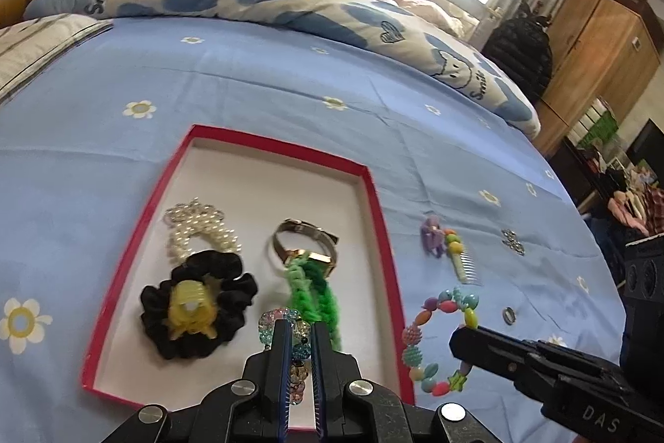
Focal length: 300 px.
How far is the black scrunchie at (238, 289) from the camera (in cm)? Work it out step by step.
Physical size: about 6.2 cm
Edges: (174, 268), (225, 343)
Size in the image = sqrt((225 - 174)^2 + (343 - 268)^2) = 91 px
Distance from the camera = focal length * physical size / size in the image = 300 * 6.2 / 91 = 20.4 cm
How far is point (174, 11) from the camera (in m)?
0.564
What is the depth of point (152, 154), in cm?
28.8
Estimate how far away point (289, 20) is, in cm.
66.8
